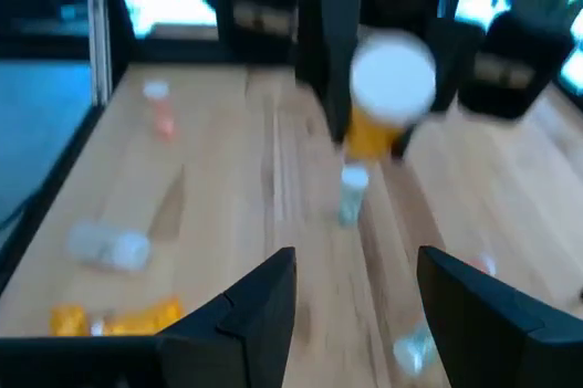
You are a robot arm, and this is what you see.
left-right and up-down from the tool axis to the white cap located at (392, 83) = 1 cm to the right and 5 cm up
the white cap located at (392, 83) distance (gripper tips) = 6 cm
